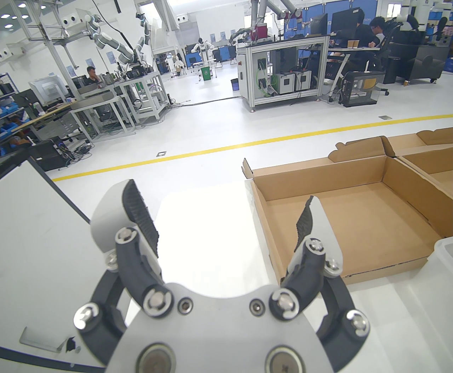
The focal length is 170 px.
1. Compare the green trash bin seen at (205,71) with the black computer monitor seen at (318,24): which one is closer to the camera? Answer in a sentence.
Of the green trash bin seen at (205,71) and the black computer monitor seen at (318,24), nearest the camera position is the black computer monitor.
